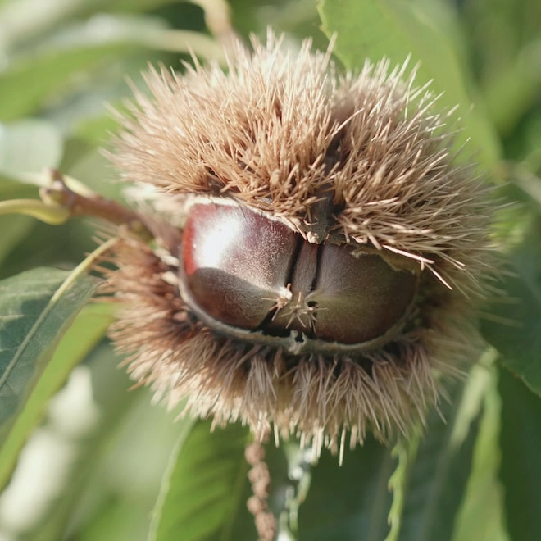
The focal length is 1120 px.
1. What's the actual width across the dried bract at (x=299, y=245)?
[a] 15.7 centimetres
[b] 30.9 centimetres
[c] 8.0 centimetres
c
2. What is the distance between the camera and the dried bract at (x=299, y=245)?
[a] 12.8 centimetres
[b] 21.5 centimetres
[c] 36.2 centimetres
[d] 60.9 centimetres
b
